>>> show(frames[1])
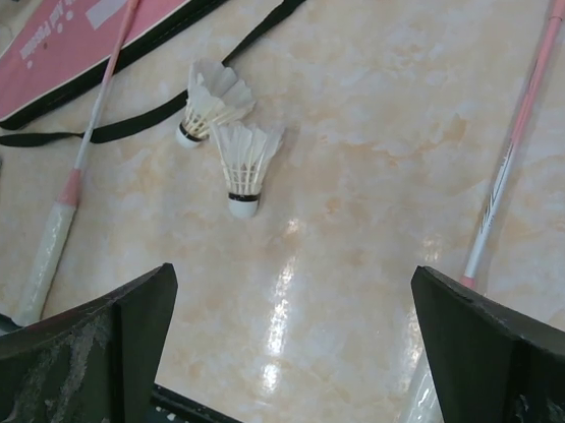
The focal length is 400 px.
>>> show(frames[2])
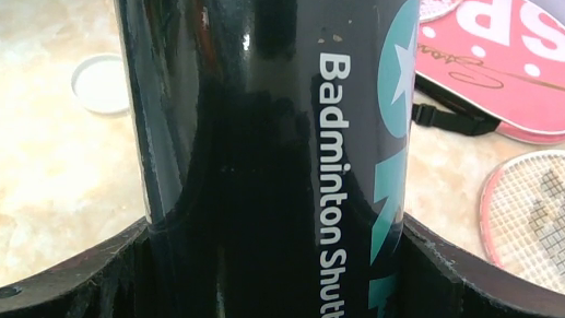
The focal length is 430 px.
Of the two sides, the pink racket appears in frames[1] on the left.
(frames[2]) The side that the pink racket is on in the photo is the right.
